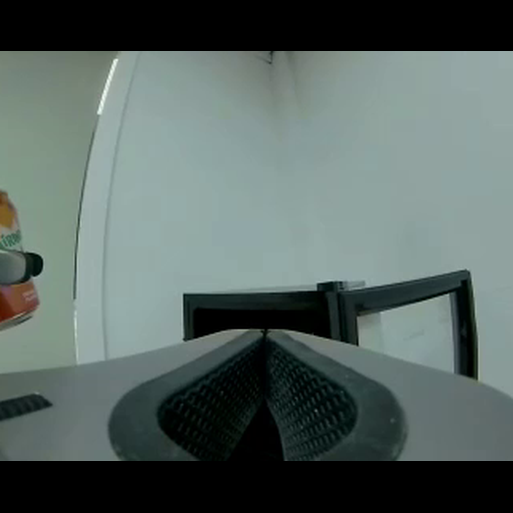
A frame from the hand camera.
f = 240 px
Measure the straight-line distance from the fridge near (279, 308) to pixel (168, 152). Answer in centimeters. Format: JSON {"value_cm": 91.5}
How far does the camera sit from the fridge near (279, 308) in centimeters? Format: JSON {"value_cm": 46.2}
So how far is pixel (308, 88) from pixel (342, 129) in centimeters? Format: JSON {"value_cm": 43.1}
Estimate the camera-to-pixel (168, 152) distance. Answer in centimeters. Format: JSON {"value_cm": 100.8}
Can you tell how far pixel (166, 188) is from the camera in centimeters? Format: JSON {"value_cm": 99.2}
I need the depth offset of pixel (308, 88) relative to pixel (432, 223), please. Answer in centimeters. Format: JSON {"value_cm": 43.6}
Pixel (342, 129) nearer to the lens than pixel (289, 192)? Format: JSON {"value": true}
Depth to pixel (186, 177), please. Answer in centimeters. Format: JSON {"value_cm": 104.6}
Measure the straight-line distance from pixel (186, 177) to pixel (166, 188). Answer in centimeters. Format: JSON {"value_cm": 11.5}
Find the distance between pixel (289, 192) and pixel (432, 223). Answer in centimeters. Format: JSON {"value_cm": 77.9}
